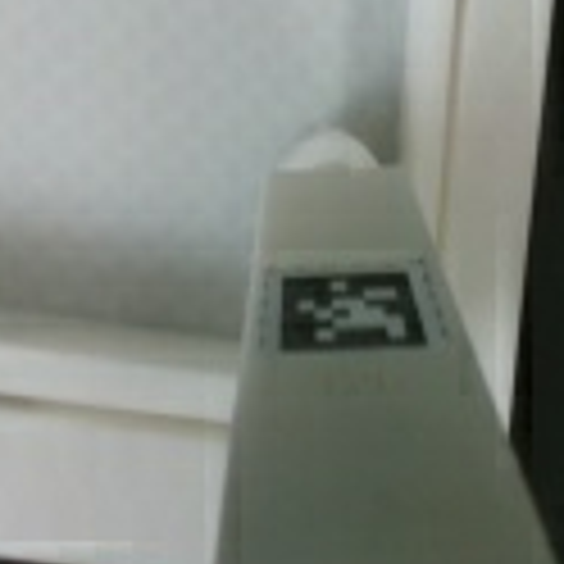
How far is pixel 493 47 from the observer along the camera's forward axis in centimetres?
17.1

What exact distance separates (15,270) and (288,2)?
3.28 inches

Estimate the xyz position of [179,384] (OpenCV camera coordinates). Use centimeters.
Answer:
(-2.4, 1.4, 17.1)

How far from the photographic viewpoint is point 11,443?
171 mm

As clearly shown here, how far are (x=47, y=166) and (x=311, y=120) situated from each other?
70 mm

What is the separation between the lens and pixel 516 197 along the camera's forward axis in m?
0.17

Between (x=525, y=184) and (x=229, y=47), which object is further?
(x=229, y=47)

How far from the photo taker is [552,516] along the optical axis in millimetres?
209

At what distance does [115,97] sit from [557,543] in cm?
14.6

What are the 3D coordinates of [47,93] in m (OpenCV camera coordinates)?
(-0.061, -0.028, 0.193)

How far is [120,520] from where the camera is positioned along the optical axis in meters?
0.17

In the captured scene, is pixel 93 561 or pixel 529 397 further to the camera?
pixel 529 397

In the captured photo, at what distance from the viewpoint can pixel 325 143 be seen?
0.18 metres

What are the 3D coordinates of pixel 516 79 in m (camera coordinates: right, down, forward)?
(0.057, -0.028, 0.172)

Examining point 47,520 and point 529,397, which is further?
point 529,397

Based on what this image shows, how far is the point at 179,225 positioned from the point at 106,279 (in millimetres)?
21

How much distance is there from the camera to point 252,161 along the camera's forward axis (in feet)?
0.64

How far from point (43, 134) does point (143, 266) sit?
1.26 inches

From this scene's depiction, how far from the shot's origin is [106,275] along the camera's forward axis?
0.20 m

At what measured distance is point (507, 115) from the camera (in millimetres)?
172

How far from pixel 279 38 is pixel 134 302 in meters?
0.06
